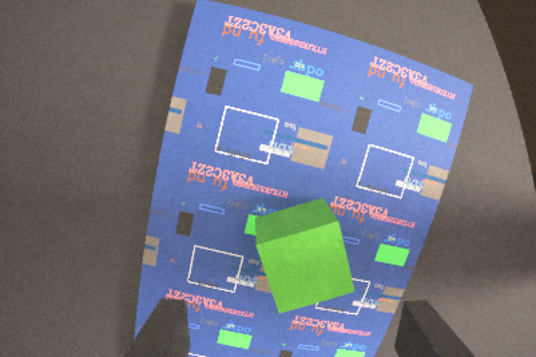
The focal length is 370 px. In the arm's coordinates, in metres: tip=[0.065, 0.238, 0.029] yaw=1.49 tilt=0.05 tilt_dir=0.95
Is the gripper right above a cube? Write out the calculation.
Cube: at (304, 256)
Going straight down, the gripper lands at: (281, 248)
Gap right in the picture ≈ 0.011 m
Gap up in the picture ≈ -0.004 m
Picture right, in the arm's axes = (cos(yaw), sin(yaw)) = (cos(1.49), sin(1.49)) = (0.081, 0.997)
Picture up, in the arm's axes = (-sin(yaw), cos(yaw)) = (-0.997, 0.081)
Move = gap right * picture right + gap up * picture up = 0.011 * (0.081, 0.997) + (-0.004) * (-0.997, 0.081) = (0.005, 0.011) m
Target = tip + move = (0.065, 0.238) + (0.005, 0.011) = (0.070, 0.249) m
Length of the move = sqrt(0.005^2 + 0.011^2) = 0.012 m
Lined up (within 0.02 m)? 0.012 < 0.02, so yes
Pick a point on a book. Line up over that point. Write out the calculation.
Book: at (284, 150)
Going straight down, the gripper lands at: (281, 248)
Gap right in the picture ≈ 0.004 m
Gap up in the picture ≈ 0.040 m
Picture right, in the arm's axes = (cos(yaw), sin(yaw)) = (cos(1.49), sin(1.49)) = (0.081, 0.997)
Picture up, in the arm's axes = (-sin(yaw), cos(yaw)) = (-0.997, 0.081)
Move = gap right * picture right + gap up * picture up = 0.004 * (0.081, 0.997) + 0.040 * (-0.997, 0.081) = (-0.040, 0.007) m
Target = tip + move = (0.065, 0.238) + (-0.040, 0.007) = (0.025, 0.245) m
Length of the move = sqrt((-0.040)^2 + 0.007^2) = 0.041 m
Lined up before moving (within 0.02 m)? 0.041 >= 0.02, so no
